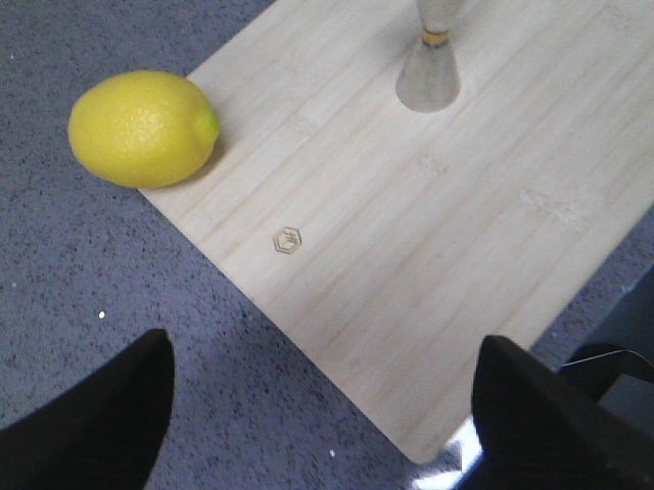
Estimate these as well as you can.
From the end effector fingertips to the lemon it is 19 cm.
